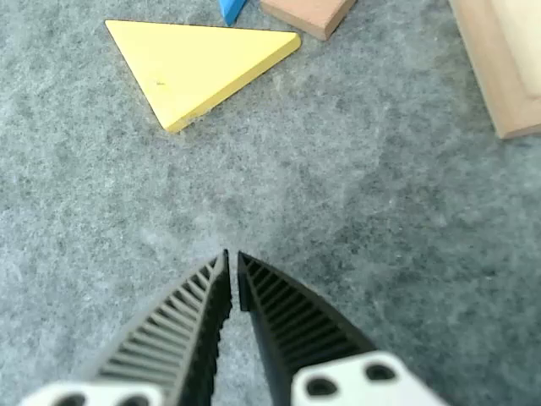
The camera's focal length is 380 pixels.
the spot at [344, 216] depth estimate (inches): 5.4
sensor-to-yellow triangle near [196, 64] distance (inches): 6.2
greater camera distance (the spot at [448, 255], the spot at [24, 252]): spot at [24, 252]
